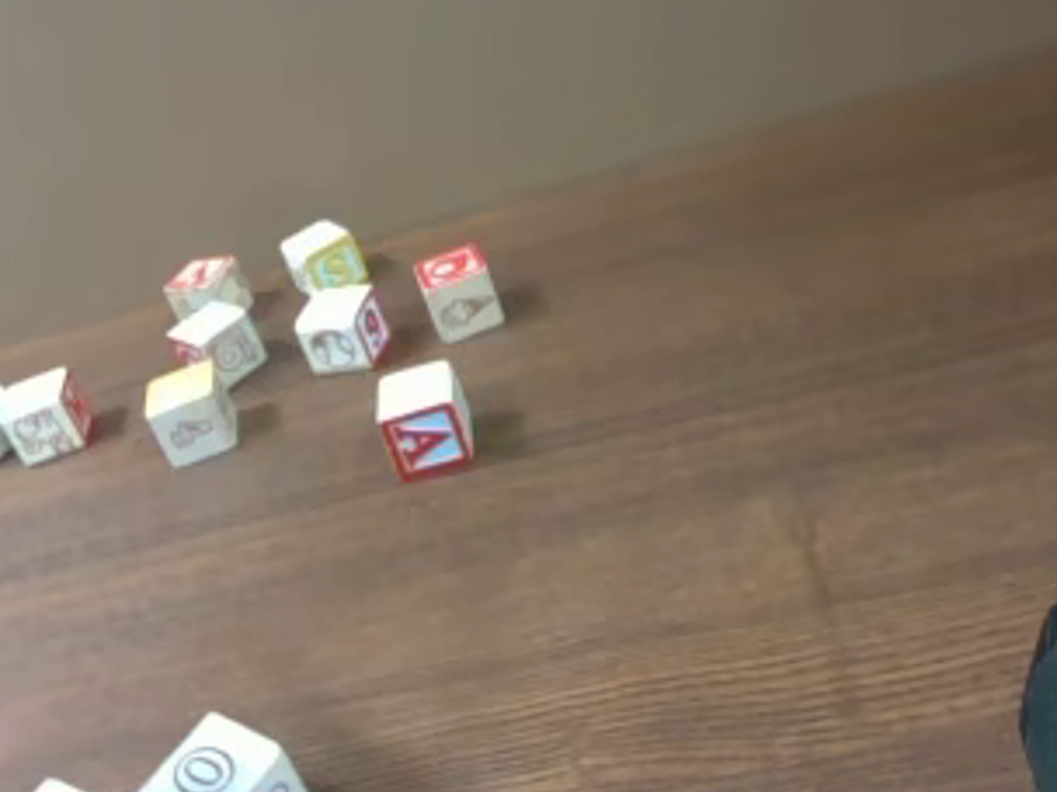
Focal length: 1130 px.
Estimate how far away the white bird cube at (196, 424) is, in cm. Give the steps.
Real size ≈ 3.9 cm
Edge pixels: (171, 375), (212, 456)
Apparent size = √((212 − 171)² + (456 − 375)²) = 91 px
Distance = focal length × real size / apparent size = 1130 × 3.9 / 91 = 48.4 cm
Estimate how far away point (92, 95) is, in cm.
60.6
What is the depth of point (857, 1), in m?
0.592
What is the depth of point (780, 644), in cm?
31.3
